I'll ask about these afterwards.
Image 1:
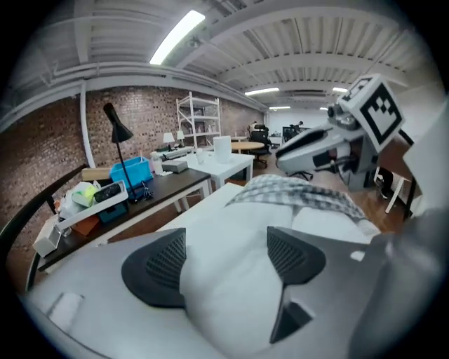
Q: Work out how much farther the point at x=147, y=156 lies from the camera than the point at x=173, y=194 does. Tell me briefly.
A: Close to 60.8 in.
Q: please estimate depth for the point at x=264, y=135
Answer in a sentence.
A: It's about 115.9 in away.
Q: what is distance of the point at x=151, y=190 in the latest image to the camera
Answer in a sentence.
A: The point at x=151, y=190 in the latest image sits about 22.2 in away.
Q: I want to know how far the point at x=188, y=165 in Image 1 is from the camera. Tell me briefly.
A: Maybe 36.1 in.
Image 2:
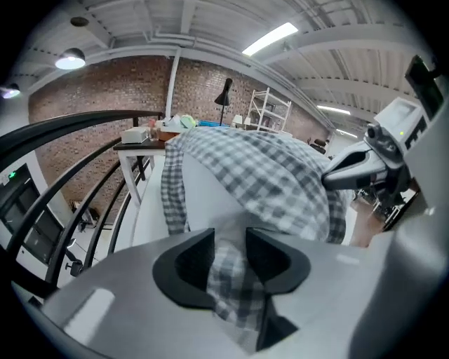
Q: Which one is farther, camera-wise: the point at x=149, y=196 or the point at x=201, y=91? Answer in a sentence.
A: The point at x=201, y=91 is deeper.
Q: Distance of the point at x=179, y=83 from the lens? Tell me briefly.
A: About 73.9 in.
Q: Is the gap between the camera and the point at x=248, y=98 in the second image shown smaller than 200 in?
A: Yes
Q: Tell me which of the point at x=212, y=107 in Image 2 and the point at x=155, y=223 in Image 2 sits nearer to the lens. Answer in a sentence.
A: The point at x=155, y=223 in Image 2 is in front.
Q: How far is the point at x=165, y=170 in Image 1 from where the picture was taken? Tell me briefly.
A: 33.0 in.
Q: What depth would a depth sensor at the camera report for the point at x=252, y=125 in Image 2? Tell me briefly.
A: Maybe 107.2 in.
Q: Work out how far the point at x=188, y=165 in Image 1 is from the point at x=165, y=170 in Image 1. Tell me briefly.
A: Somewhere around 8.2 in.
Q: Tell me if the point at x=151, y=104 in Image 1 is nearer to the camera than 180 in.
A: Yes
